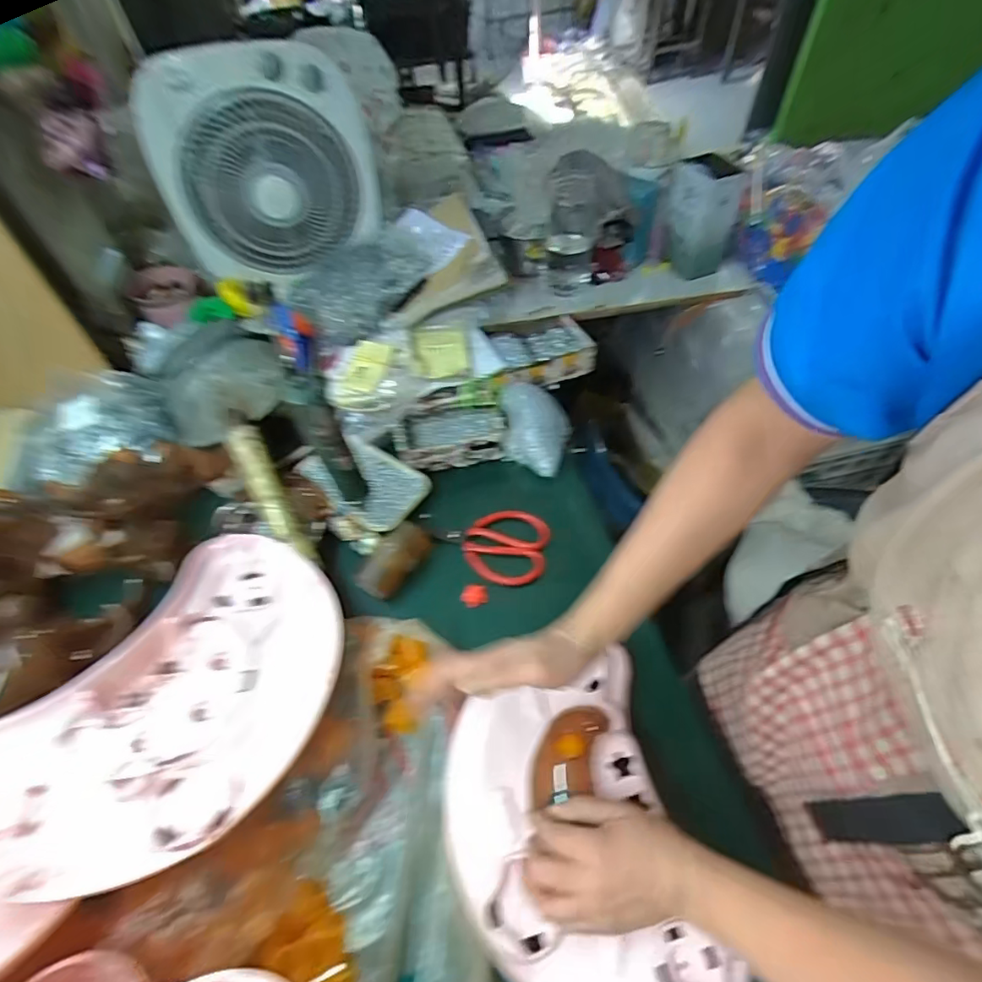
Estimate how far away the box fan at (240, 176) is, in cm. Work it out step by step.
Edge pixels: (142, 158), (375, 158)
Real span ≈ 38.0 cm
Span in pixels = 375 - 142 = 233 px
Focal length ≈ 530 px
Depth = focal length * real span / span in pixels = 530 * 38.0 / 233 = 86.4 cm
